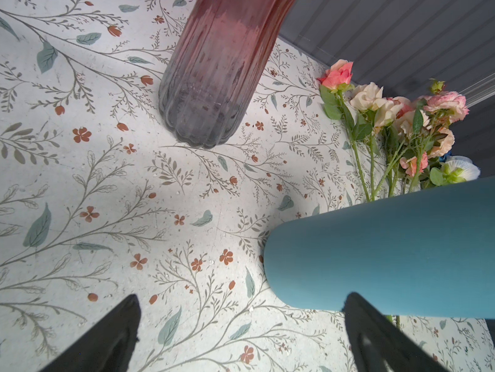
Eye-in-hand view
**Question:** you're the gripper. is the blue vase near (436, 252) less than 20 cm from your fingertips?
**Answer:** yes

